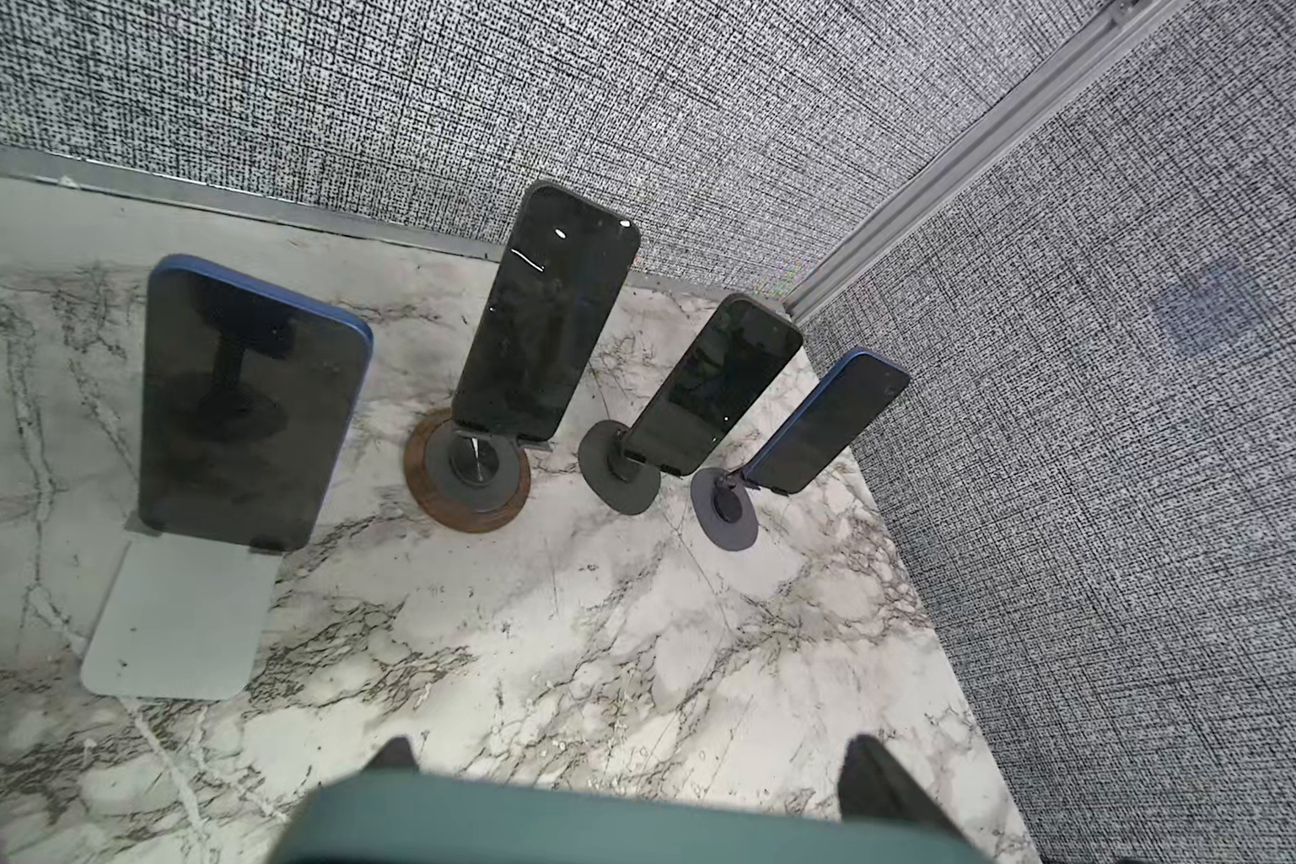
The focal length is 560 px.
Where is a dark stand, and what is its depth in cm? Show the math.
Position in the image: (614, 481)
Edges: (588, 431), (648, 508)
Size in the image = sqrt((648 - 588)**2 + (508 - 431)**2) = 98 px
True size ~ 8.2 cm
Distance = focal length * true size / size in the image = 560 * 8.2 / 98 = 46.9 cm
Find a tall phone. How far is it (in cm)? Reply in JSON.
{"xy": [544, 323], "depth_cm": 33.3}
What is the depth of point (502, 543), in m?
0.41
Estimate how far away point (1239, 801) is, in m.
0.53
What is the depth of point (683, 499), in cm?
53.1
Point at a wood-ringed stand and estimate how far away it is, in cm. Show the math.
Position in the image: (466, 521)
Edges: (404, 450), (525, 501)
Size in the image = sqrt((525 - 404)**2 + (501 - 450)**2) = 131 px
True size ~ 9.2 cm
Distance = focal length * true size / size in the image = 560 * 9.2 / 131 = 39.3 cm
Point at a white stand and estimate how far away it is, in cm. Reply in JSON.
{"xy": [177, 620], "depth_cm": 28.3}
